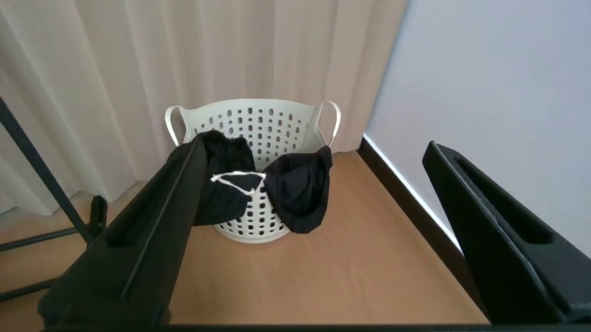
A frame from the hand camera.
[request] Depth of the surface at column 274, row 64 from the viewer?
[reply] About 36.1 inches
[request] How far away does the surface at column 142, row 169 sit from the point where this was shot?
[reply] About 40.8 inches
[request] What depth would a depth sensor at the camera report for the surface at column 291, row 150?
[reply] About 42.4 inches
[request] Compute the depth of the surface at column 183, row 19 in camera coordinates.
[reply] About 29.7 inches
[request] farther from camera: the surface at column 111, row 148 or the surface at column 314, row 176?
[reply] The surface at column 111, row 148
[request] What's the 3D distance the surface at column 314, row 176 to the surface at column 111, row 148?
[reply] About 25.6 inches
